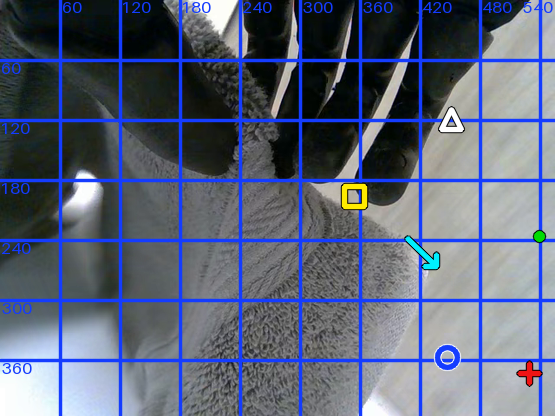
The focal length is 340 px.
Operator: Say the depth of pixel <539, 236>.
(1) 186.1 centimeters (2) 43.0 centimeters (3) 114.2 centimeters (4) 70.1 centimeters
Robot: 2
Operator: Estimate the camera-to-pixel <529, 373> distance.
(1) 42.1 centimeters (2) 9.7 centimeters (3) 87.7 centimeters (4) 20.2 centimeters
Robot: 1
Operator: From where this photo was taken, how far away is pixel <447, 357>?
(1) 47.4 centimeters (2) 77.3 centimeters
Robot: 1
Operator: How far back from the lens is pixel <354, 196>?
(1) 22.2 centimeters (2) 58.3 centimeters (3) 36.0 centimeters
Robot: 2
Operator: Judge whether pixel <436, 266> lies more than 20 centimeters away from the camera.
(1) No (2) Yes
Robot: 2
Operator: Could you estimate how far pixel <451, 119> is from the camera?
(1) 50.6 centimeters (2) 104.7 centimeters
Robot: 1
